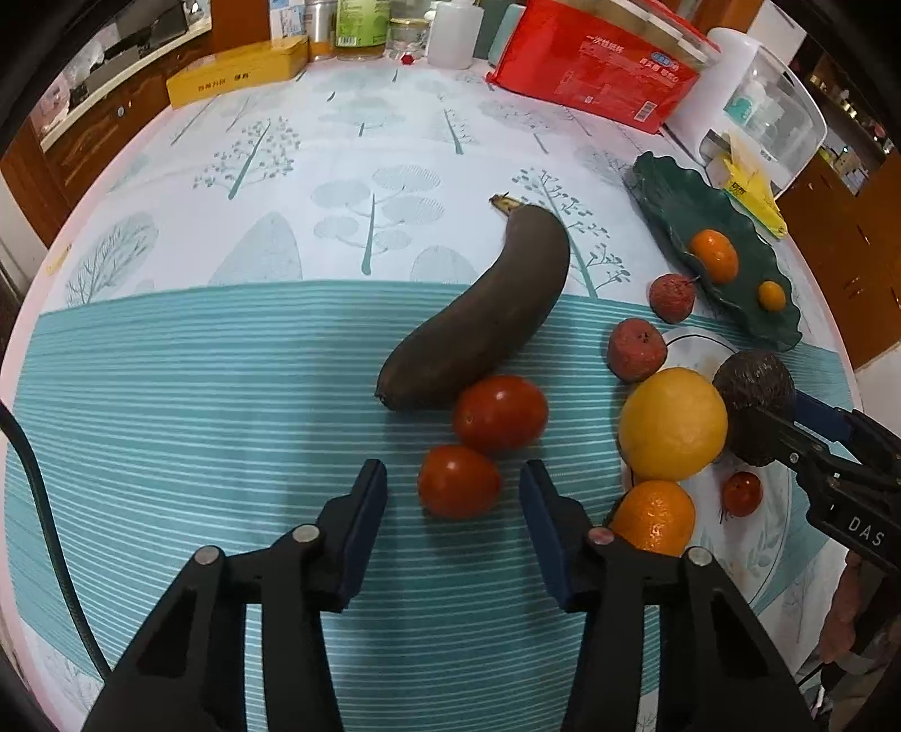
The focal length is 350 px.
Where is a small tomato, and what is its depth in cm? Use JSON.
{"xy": [458, 481], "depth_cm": 10.9}
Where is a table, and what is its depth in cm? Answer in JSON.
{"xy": [168, 394], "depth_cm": 12.1}
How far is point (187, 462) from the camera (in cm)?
11.3
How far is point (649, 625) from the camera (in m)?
0.117
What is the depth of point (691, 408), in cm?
11.2
